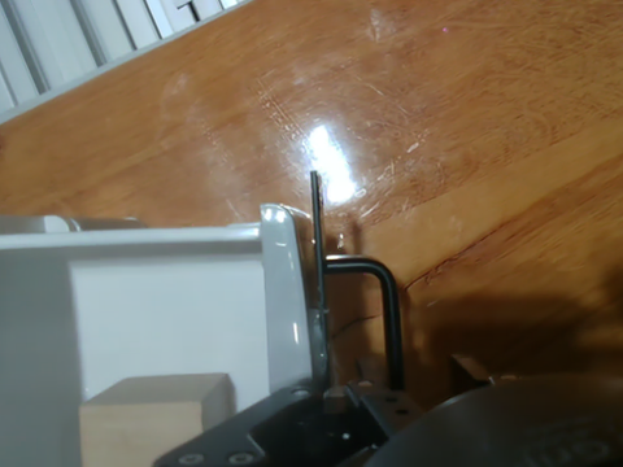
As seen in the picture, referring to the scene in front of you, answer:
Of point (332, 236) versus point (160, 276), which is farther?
point (332, 236)

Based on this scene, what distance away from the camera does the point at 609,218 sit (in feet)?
1.204

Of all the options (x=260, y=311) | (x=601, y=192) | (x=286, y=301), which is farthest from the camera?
(x=601, y=192)

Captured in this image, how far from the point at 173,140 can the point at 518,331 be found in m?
0.256

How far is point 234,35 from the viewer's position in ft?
1.267

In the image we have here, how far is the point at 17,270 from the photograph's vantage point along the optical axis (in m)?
0.249

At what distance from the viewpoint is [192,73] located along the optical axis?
0.389m

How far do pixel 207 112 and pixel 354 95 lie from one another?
9.8 centimetres

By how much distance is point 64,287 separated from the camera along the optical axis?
284mm

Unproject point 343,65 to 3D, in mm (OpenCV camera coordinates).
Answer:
(21, -109, 380)

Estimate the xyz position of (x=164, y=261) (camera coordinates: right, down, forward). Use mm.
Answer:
(-71, 14, 285)

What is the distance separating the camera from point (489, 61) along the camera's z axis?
371mm

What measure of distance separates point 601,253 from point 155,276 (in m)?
0.270

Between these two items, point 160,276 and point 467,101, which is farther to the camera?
point 467,101

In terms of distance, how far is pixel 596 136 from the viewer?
36.7 cm

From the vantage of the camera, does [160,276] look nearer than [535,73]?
Yes

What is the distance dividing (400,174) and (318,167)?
53mm

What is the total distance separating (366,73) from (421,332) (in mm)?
171

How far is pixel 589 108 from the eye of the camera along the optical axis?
367mm

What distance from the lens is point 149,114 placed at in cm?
39.2

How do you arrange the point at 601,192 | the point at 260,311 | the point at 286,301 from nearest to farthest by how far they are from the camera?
the point at 286,301, the point at 260,311, the point at 601,192

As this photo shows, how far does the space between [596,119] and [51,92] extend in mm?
356

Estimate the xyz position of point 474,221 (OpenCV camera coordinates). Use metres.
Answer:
(0.104, -0.008, 0.374)
